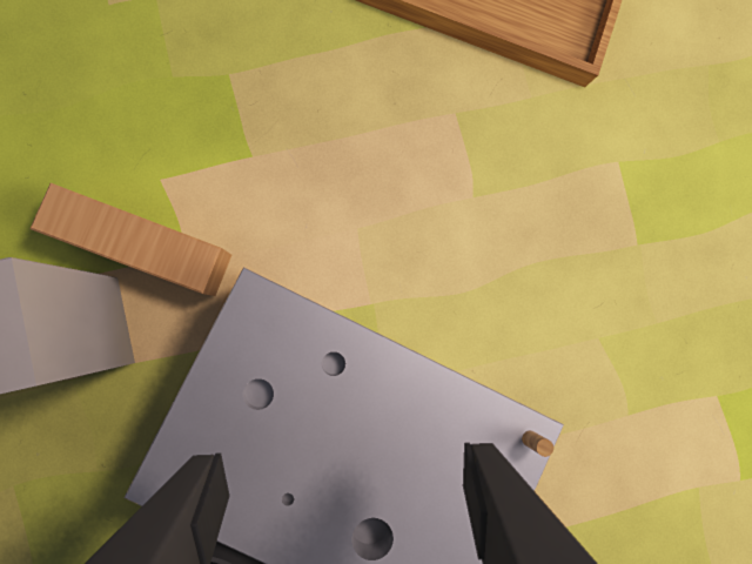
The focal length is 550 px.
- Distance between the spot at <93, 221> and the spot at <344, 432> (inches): 5.2 in
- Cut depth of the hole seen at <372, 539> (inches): 0.6 in
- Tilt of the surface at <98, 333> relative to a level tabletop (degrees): 90°
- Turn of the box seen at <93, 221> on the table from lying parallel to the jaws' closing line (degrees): 23°
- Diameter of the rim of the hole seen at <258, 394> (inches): 0.4 in
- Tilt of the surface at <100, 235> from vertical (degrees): 90°
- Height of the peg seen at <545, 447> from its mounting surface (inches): 0.6 in
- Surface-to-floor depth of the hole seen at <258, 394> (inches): 0.2 in
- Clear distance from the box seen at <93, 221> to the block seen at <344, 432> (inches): 0.6 in
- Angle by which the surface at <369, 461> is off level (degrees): 0°
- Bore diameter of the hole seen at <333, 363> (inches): 0.3 in
